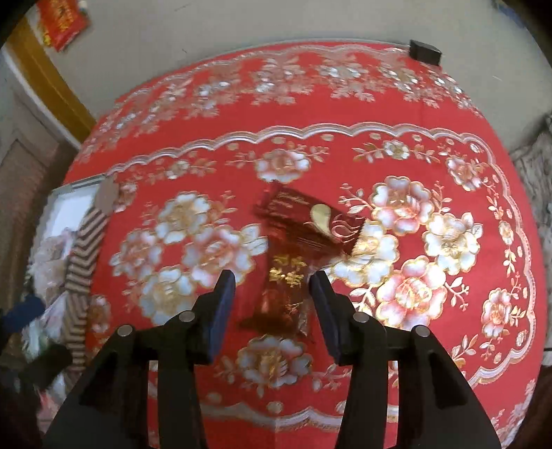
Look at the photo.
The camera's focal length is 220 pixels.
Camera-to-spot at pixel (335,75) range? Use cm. 25.2cm
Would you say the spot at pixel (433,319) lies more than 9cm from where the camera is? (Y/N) Y
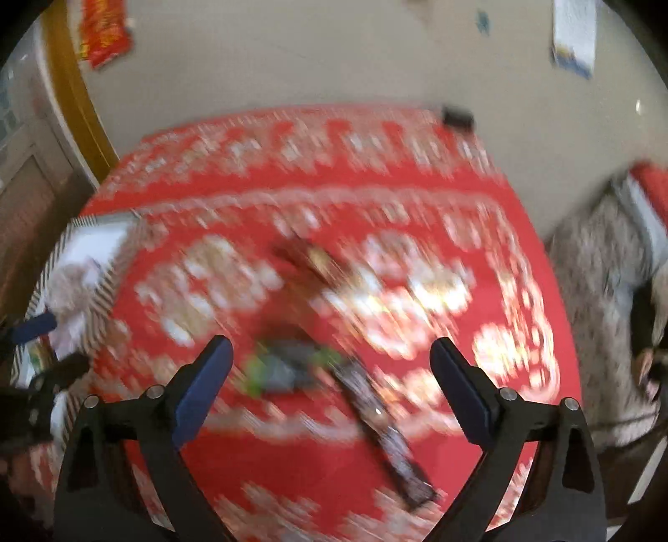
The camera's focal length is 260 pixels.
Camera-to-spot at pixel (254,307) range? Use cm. 23.4cm
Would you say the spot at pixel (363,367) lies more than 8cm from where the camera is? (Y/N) Y
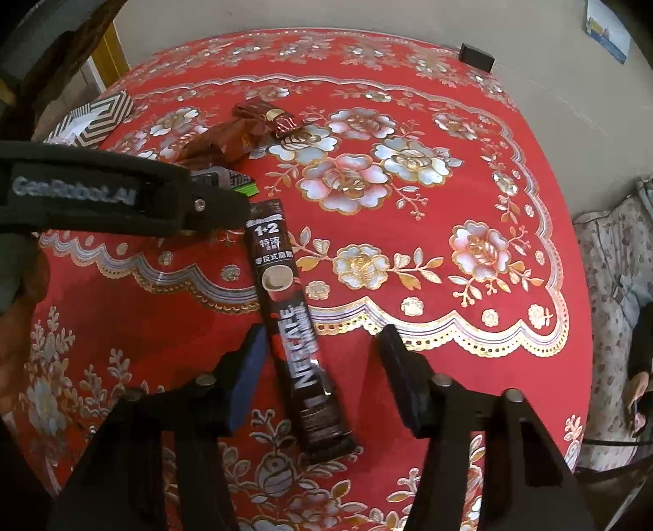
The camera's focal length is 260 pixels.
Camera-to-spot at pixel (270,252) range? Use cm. 13.7cm
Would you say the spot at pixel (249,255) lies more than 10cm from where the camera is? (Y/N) Y
